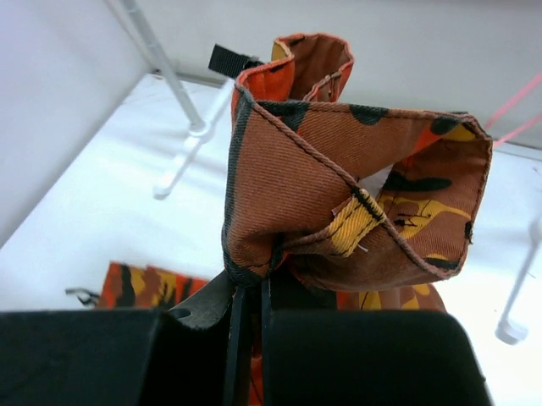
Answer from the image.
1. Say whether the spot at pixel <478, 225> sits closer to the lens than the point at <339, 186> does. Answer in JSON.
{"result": false}
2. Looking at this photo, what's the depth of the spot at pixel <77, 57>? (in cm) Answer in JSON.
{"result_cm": 80.8}
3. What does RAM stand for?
Random-access memory
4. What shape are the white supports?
Long, thin tubes
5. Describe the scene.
A black gripper at the bottom of the view holds up a bunched piece of camouflage-patterned cloth in brown, orange, yellow and black. More similarly patterned fabric lies on the white surface below. White tubular supports stand on that surface, and thin pink lines show at the right edge.
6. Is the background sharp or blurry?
Blurry
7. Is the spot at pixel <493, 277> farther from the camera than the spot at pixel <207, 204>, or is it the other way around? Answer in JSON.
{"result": "spot at pixel <207, 204>"}
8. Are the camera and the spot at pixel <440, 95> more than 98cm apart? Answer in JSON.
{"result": false}
